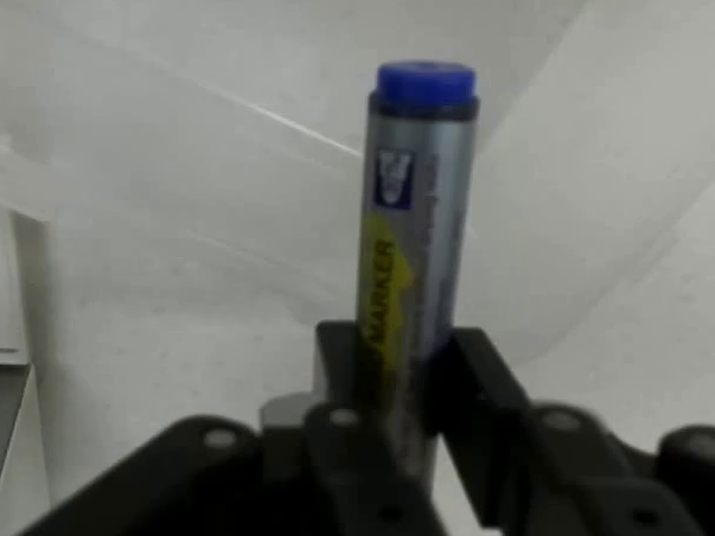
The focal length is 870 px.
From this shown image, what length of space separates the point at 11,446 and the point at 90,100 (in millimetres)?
103

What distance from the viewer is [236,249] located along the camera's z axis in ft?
0.899

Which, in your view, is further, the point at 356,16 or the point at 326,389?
the point at 356,16

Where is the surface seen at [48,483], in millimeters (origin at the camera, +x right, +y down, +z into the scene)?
(-121, 84, 326)

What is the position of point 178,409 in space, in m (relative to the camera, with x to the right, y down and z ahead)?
(-0.065, 0.052, 0.311)

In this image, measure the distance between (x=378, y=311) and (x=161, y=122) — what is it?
11.8 centimetres

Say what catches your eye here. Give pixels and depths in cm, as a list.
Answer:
- marker [420, 202]: 14.7 cm

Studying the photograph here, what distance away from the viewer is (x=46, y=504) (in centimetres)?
30.6

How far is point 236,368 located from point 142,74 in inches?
4.42

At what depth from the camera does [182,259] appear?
0.897ft

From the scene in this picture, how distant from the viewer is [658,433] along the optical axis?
0.346 m

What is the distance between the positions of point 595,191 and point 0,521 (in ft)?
0.660

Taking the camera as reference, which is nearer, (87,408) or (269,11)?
(269,11)

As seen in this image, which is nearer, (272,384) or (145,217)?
(145,217)

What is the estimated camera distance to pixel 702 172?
0.918 ft

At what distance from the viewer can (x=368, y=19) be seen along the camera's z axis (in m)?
0.237

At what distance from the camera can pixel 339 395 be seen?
142mm

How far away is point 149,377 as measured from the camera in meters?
0.301
